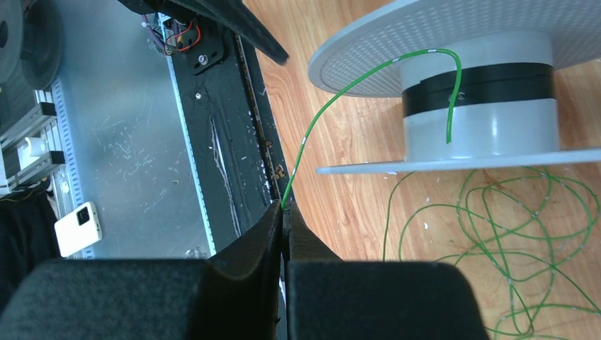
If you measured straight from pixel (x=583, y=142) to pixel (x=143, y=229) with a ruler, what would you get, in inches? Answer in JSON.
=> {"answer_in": 23.1}
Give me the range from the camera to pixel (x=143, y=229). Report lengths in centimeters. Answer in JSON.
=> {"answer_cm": 52.7}
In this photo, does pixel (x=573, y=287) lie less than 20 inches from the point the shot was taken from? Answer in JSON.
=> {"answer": true}
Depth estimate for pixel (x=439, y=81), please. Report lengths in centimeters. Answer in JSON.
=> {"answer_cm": 16.2}
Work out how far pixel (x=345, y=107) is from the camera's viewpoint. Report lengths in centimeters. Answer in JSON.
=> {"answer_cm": 33.6}
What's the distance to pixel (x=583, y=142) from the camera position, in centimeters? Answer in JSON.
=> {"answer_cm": 23.8}
